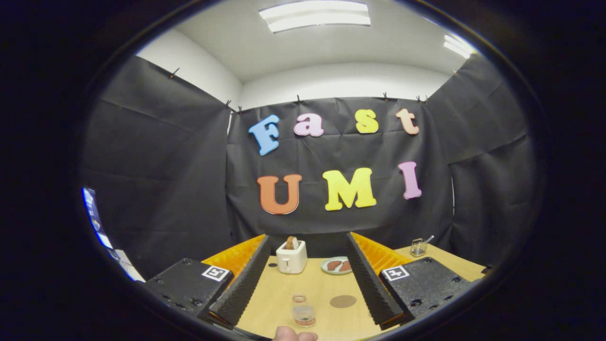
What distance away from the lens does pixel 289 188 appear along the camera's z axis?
1043mm

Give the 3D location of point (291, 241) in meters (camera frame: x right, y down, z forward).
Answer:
(-0.080, 0.391, 0.750)

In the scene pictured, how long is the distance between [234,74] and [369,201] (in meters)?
2.77

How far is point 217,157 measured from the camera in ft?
3.40

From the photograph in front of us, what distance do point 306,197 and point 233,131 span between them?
0.92 meters

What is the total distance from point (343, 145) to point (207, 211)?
110.3cm

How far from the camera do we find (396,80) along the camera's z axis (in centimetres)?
145.2

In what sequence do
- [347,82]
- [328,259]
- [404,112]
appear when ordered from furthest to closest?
1. [347,82]
2. [404,112]
3. [328,259]

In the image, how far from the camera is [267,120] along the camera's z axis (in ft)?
4.01

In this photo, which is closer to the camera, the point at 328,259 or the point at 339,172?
the point at 328,259

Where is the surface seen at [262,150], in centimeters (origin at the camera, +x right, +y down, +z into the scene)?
(-34.0, -22.8, 114.7)

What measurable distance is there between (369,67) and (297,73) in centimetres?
109.6

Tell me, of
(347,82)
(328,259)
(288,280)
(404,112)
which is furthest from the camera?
(347,82)

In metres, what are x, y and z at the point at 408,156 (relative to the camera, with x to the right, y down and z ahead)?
(0.782, -0.182, 1.001)

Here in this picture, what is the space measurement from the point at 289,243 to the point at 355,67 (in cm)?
253.8

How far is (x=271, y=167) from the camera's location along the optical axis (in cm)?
110.2

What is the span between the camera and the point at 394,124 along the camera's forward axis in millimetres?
1080

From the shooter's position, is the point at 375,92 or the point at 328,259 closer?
the point at 328,259

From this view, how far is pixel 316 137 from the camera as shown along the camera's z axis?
3.700ft

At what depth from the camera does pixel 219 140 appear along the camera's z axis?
42.42 inches

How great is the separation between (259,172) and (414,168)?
1.17 meters

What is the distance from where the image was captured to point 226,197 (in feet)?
3.46

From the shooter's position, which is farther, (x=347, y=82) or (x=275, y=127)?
(x=347, y=82)
